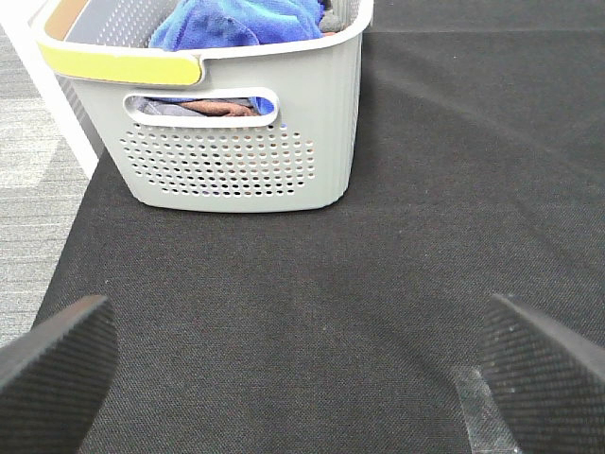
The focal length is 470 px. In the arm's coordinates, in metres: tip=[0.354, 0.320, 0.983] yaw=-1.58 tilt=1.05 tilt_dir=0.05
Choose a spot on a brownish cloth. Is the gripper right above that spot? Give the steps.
Brownish cloth: pixel (221, 109)
Where the gripper would land: below the image
Offset right in the image ≈ -0.097 m
Offset up in the image ≈ 0.339 m
Image right, in the arm's axes = (cos(yaw), sin(yaw)) = (cos(-1.58), sin(-1.58)) = (-0.009, -1.000)
Image up, in the arm's axes = (-sin(yaw), cos(yaw)) = (1.000, -0.009)
Move = offset right · image right + offset up · image up = -0.097 · (-0.009, -1.000) + 0.339 · (1.000, -0.009) = (0.340, 0.094) m
Goal = tip + move = (0.354, 0.320) + (0.340, 0.094) = (0.694, 0.414) m
Length of the move = √(0.340² + 0.094²) = 0.353 m
Lined up (within 0.02 m)? 0.353 ≥ 0.02, so no
